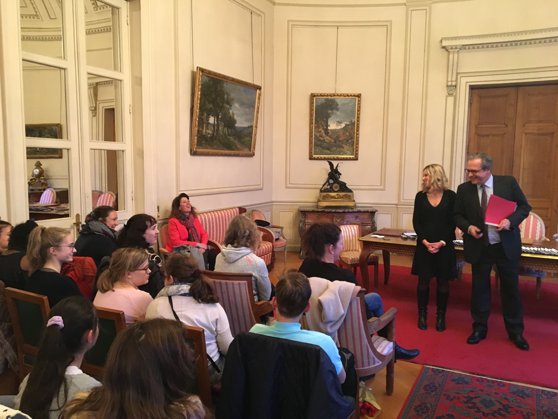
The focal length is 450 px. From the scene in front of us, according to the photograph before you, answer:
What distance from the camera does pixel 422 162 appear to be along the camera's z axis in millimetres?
7535

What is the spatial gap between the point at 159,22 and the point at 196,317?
423 centimetres

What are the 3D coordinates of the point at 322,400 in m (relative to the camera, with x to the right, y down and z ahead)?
(0.17, 0.76, 1.77)

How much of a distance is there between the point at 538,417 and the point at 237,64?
5832 mm

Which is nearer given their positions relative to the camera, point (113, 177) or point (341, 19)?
point (113, 177)

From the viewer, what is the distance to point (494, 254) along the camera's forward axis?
378 centimetres

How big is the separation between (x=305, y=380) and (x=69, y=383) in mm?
883

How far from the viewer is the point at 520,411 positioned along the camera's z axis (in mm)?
2824

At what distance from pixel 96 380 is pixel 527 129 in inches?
287

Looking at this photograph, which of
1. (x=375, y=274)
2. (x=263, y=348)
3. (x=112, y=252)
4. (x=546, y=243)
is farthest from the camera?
(x=375, y=274)

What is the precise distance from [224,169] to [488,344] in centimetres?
431

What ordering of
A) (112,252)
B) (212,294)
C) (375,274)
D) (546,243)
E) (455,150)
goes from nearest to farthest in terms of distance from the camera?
1. (212,294)
2. (112,252)
3. (546,243)
4. (375,274)
5. (455,150)

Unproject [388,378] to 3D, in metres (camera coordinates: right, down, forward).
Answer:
(0.75, 1.16, 3.07)

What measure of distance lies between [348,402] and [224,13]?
6.00m

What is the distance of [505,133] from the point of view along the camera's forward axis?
7.14 metres

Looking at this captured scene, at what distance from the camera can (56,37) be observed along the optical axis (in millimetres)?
4277

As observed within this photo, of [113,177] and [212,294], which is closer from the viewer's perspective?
[212,294]

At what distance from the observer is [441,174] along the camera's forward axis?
4051mm

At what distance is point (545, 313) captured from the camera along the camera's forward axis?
15.3ft

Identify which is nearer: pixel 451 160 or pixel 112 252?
pixel 112 252

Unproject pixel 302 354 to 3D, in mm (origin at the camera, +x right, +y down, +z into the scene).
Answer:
(94, 582, 1791)

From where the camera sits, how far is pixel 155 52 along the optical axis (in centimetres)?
526

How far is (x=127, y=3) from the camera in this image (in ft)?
16.6
